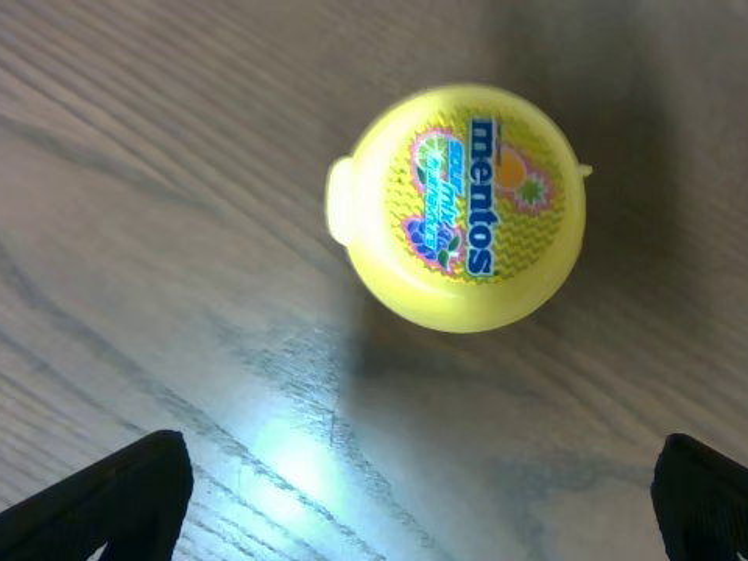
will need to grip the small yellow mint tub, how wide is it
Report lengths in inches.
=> About 2.1 inches.
